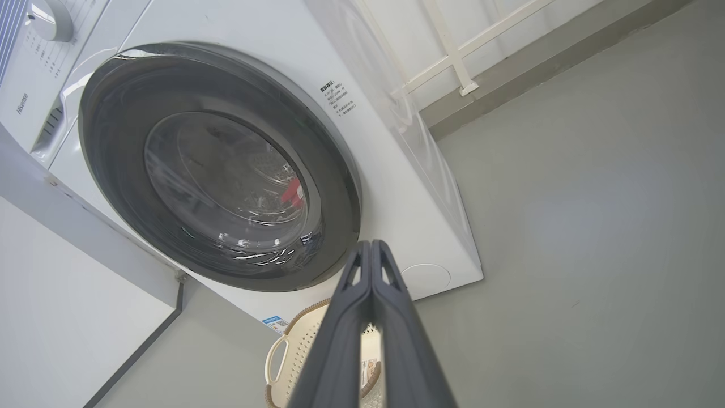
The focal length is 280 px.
> Find out if point [269, 25] is farther than 10 cm from the camera
A: No
B: Yes
B
> If you measured straight from point [591, 118] to point [69, 207] with a ruler, what would you get?
A: 51.5 cm
B: 220.9 cm
C: 106.6 cm
B
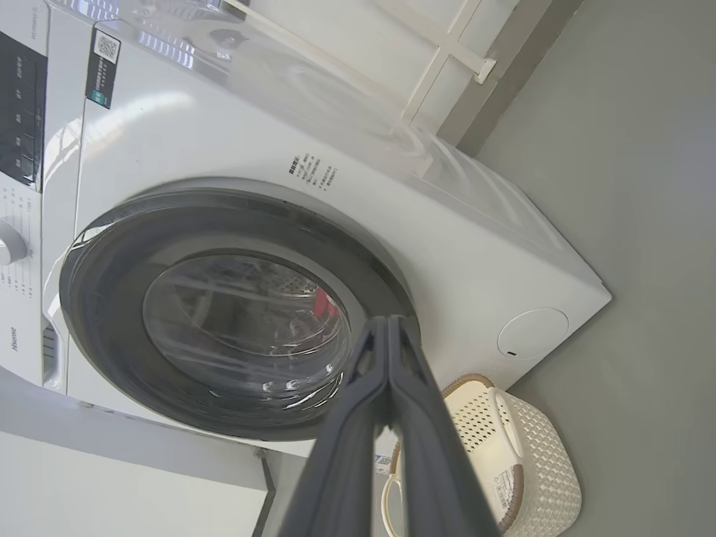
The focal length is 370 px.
> Find out if point [403, 259] is farther than 100 cm from the camera
A: No
B: Yes
A
> If you measured straight from point [174, 384] to point [403, 259] with a ruler, what would you get?
A: 62.4 cm
B: 25.2 cm
C: 39.7 cm
C
